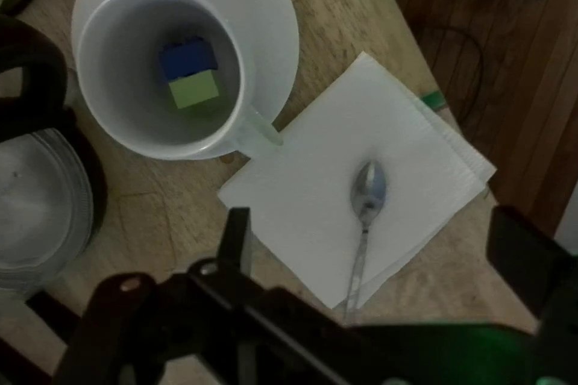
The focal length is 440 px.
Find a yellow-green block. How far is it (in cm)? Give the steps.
Pixel: (194, 88)
Endpoints: (173, 96), (217, 82)
Apparent size = sqrt((217 - 173)^2 + (96 - 82)^2) = 46 px
Actual size: about 3.3 cm
Distance from the camera = focal length * actual size / apparent size = 440 * 3.3 / 46 = 31.6 cm
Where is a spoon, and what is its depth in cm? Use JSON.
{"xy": [368, 190], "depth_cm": 34.4}
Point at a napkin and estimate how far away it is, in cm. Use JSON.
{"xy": [363, 123], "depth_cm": 34.8}
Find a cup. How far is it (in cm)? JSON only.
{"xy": [153, 15], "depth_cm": 26.8}
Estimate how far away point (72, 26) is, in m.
0.339
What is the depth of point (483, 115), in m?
1.205
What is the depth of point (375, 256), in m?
0.372
